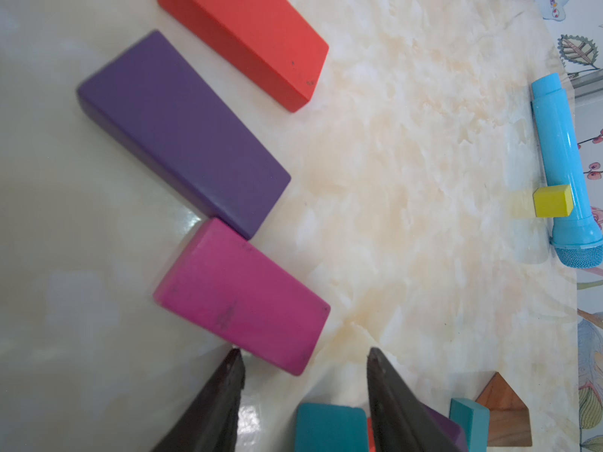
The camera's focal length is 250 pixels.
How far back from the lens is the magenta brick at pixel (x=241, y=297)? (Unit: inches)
approx. 3.4 inches
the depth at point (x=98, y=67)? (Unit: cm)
approx. 7.7 centimeters
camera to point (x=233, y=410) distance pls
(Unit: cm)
approx. 8.5 centimeters
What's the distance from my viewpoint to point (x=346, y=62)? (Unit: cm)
approx. 13.5 centimeters
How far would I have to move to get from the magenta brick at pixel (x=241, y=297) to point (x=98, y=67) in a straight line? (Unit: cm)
approx. 7.9 centimeters
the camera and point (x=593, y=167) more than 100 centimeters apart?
no
